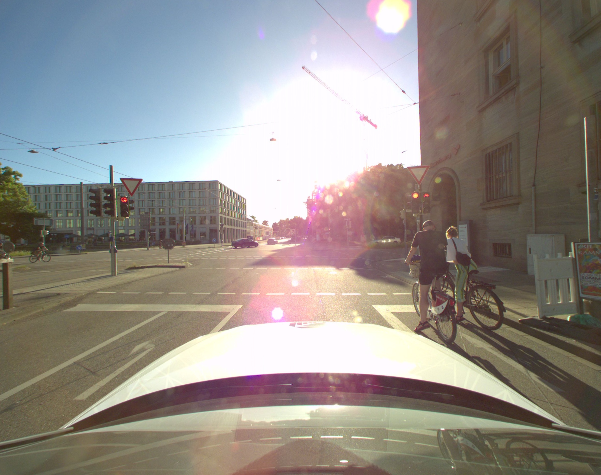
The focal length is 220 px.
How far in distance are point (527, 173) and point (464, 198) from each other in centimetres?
300

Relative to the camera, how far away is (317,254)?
19986mm

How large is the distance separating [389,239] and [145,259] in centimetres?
2892

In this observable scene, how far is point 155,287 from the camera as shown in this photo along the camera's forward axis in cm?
706

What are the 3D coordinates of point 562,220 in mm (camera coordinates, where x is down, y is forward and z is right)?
(-442, 6544, 7497)

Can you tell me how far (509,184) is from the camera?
320 inches

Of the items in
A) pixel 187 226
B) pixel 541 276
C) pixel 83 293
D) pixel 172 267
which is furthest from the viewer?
pixel 187 226

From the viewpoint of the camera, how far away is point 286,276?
30.4ft

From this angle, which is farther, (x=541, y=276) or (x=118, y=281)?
(x=118, y=281)

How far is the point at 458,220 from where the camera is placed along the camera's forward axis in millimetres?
11005

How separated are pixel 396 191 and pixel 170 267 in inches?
1618

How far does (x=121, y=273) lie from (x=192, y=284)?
455 centimetres

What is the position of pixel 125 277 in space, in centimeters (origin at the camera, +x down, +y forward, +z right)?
(158, 869, -692)

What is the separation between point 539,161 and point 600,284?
18.6 ft

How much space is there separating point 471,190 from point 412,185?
34.9 meters

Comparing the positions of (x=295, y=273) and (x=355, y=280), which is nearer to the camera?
(x=355, y=280)

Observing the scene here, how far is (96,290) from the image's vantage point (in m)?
6.73

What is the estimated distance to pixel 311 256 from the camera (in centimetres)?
1837

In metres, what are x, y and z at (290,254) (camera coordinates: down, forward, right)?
(1.60, 20.44, -1.29)

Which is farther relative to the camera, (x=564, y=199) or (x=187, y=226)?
(x=187, y=226)

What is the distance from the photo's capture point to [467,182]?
1037 cm

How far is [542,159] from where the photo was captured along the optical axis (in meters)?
7.05

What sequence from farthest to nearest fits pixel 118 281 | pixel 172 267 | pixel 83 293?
1. pixel 172 267
2. pixel 118 281
3. pixel 83 293
